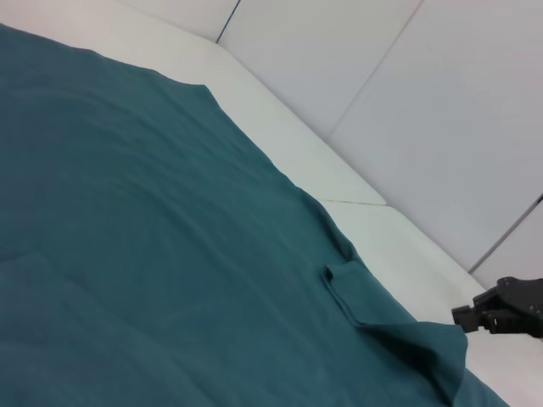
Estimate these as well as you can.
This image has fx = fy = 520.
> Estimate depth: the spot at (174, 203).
0.505 meters
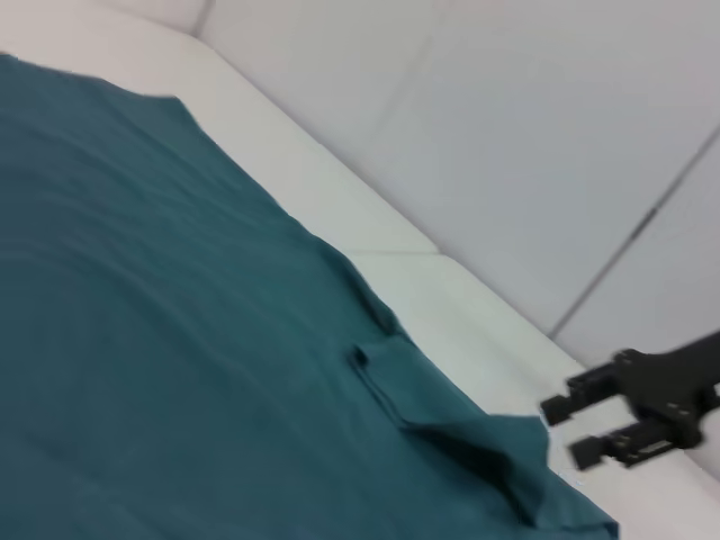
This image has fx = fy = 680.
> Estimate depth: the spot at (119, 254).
0.477 meters
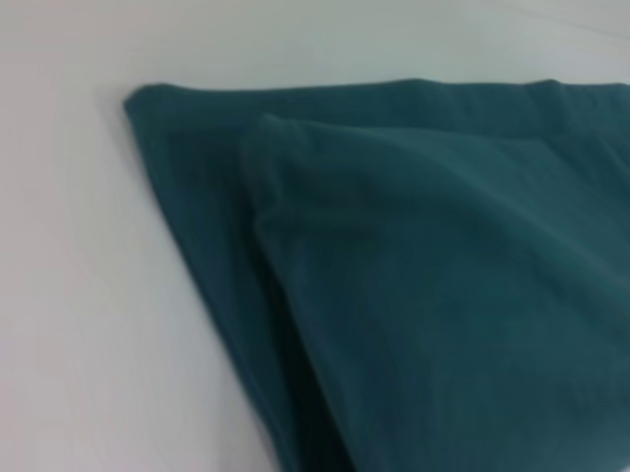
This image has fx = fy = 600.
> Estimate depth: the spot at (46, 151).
0.222 meters
